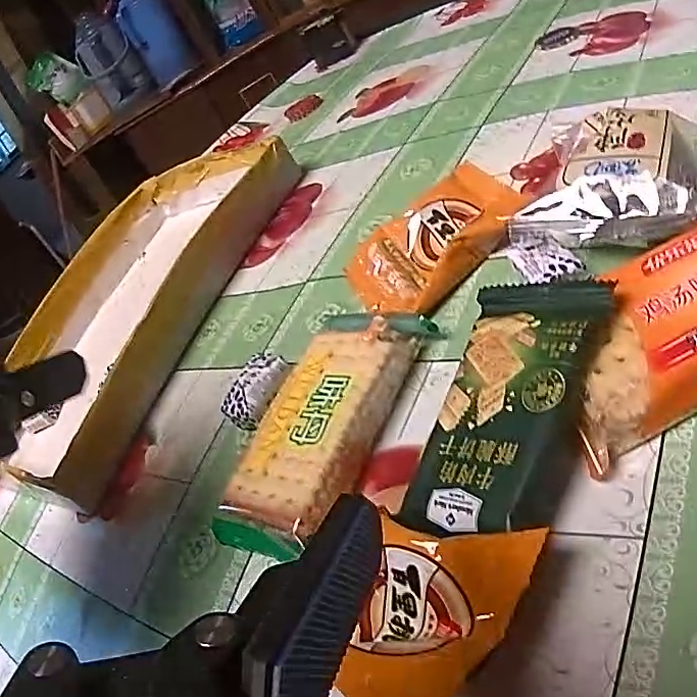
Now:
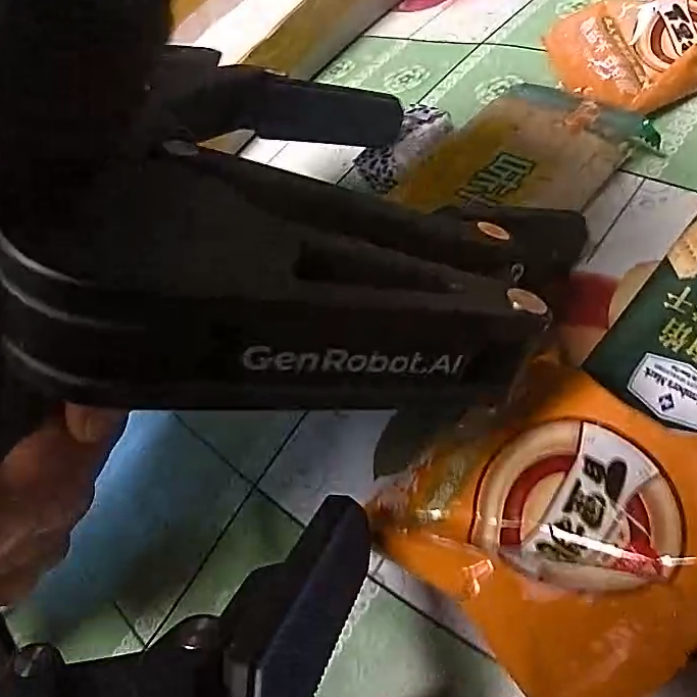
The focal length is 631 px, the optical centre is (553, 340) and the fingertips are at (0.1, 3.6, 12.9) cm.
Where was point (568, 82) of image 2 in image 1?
[367, 301]
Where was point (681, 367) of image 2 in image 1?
[454, 492]
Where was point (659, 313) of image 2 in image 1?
[437, 460]
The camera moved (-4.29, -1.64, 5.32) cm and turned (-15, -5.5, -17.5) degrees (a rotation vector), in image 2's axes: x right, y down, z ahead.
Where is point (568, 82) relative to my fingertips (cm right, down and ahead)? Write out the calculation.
In image 1: (367, 301)
Lens distortion: too large to triangulate
Estimated depth ≈ 20.9 cm
Right of the camera ≈ 0.5 cm
Down from the camera ≈ -9.1 cm
From the fingertips = (right, down, depth) - fingertips = (0.5, -9.1, 20.9) - (0.1, 3.6, 12.9) = (0.4, -12.7, 8.0) cm
Would the fingertips close on that exact spot? no
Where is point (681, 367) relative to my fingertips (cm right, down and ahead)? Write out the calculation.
In image 1: (454, 492)
Lens distortion: small
Corrected for the turn = (454, 492) rotated by (15, 5.5, 17.5) degrees = (501, 299)
Parallax in x = 501 - 681 = -180 px
Pixels from centre = 501 - 553 = -52 px
Depth = (focal length * move right - pixels from centre * move ahead) / parallax = (631 * (-4.29) - (-52) * 5.32) / (-180) = (-2706.99 - (-276.64)) / (-180) = -2430.35 / (-180) = 13.5 cm
Right of the camera = (x - centre x) * depth / focal length = (681 - 553) * 13.5 / 631 = 2.7 cm
Down from the camera = (y - centre y) * depth / focal length = (367 - 340) * 13.5 / 631 = 0.6 cm
From the fingertips = (right, down, depth) - fingertips = (2.7, 0.6, 13.5) - (0.1, 3.6, 12.9) = (2.6, -3.0, 0.6) cm
Would the fingertips close on that exact spot? no
